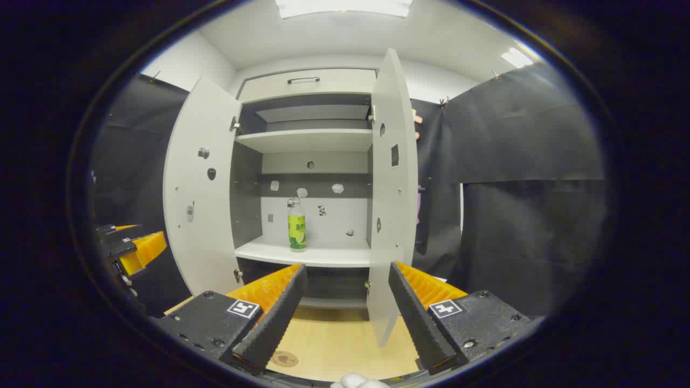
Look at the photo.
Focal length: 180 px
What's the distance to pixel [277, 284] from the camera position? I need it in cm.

About 11.1 centimetres from the camera.

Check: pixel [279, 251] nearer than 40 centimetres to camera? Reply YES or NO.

NO

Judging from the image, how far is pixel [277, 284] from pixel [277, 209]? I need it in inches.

About 28.4 inches.

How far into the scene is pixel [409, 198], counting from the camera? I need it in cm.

That's 21.0 centimetres.

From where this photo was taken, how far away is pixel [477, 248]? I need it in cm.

Depth: 86.5 centimetres.

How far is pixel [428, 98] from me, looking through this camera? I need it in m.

That's 1.197 metres.

